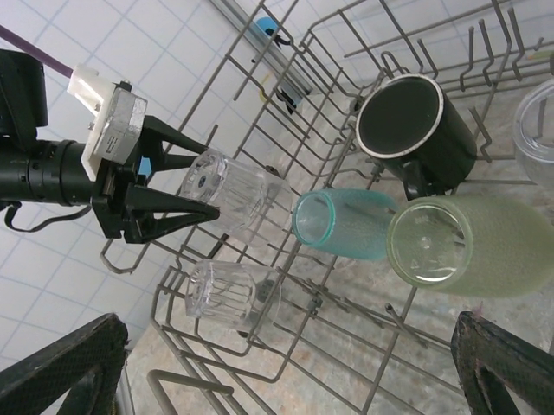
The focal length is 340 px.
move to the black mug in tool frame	right: 10.3 cm, then up: 1.0 cm, then forward: 21.2 cm
